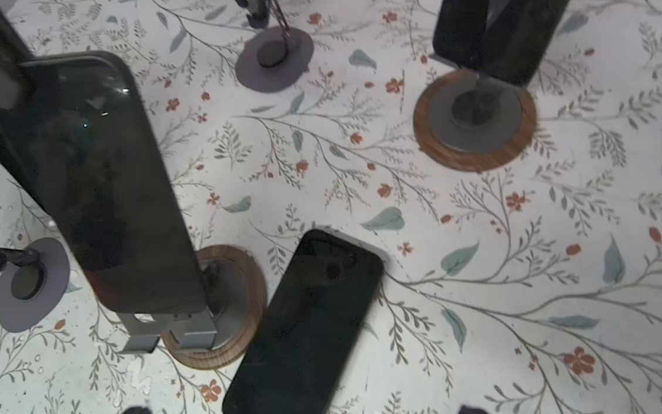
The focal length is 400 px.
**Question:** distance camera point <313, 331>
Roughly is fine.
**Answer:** 29 centimetres

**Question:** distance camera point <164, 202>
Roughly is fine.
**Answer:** 19 centimetres

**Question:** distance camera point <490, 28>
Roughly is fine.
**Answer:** 26 centimetres

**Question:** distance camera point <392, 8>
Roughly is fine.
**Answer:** 40 centimetres

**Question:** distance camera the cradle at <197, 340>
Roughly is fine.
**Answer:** 25 centimetres

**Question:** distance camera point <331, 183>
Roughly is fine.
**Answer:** 34 centimetres

